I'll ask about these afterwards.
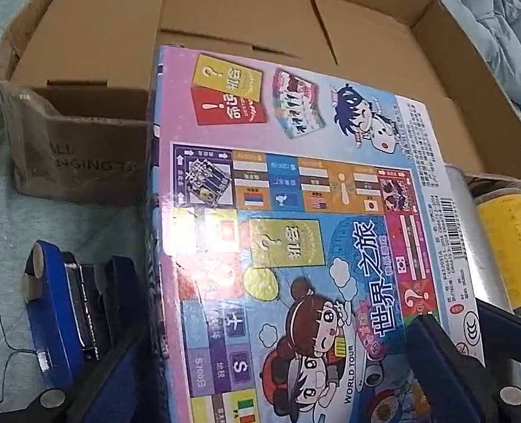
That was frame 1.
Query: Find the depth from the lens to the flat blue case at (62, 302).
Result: 5.0 inches
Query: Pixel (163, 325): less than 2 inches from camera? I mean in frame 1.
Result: No
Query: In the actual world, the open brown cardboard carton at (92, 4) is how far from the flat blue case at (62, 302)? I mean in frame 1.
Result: 7.5 inches
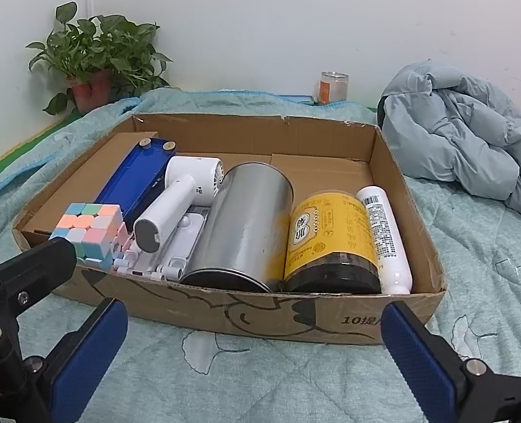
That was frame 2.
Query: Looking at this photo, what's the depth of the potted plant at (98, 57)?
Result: 26.0 inches
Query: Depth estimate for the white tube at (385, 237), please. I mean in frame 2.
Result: 11.8 inches
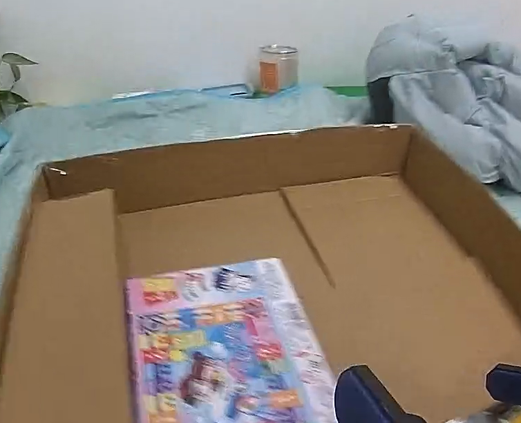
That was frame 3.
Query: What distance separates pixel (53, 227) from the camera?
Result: 13.4 inches
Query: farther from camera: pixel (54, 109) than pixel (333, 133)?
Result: Yes
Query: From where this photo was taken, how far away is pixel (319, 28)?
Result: 37.0 inches
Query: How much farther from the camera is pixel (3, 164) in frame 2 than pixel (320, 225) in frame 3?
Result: 5.3 inches
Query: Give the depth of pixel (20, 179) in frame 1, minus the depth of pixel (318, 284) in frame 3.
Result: -8.0 inches
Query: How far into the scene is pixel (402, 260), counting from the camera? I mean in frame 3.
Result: 16.5 inches
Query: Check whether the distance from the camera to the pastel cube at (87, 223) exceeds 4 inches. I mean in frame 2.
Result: Yes
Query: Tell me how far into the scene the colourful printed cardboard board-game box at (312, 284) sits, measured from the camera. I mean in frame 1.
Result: 4.4 inches
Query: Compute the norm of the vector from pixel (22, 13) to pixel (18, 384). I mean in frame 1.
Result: 8.1 inches
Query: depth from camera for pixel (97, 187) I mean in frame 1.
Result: 7.4 inches
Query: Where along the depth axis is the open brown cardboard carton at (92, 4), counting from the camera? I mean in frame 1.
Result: 7.8 inches
